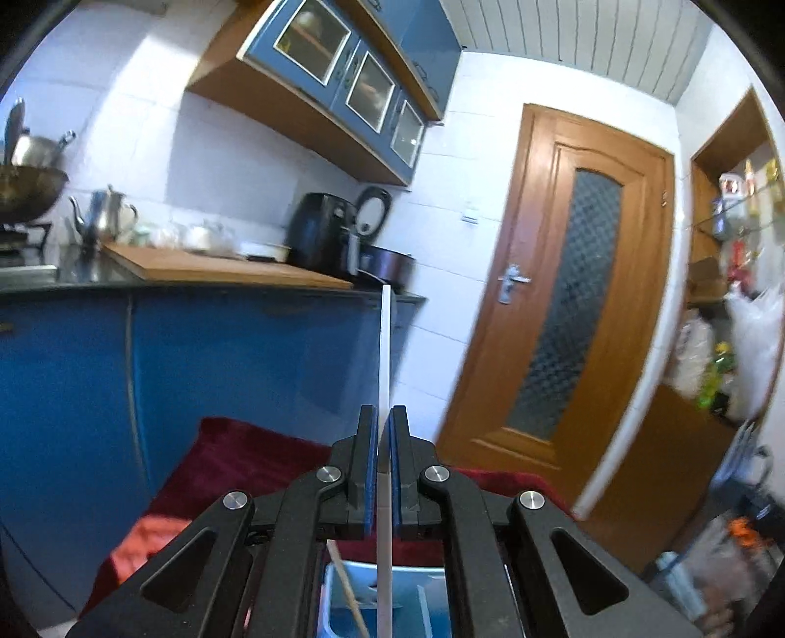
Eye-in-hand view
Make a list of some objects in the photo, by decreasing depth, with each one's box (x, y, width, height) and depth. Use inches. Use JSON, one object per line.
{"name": "dark cooking pot", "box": [341, 243, 75, 49], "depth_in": 49.6}
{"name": "wooden door", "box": [438, 106, 235, 398], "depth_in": 46.7}
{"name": "blue wall cabinet", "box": [382, 91, 44, 90], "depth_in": 46.3}
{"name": "black air fryer", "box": [286, 193, 70, 82], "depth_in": 38.2}
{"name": "blue wall cabinet", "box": [332, 41, 67, 111], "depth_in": 34.0}
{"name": "wooden cutting board", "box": [103, 244, 249, 45], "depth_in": 14.2}

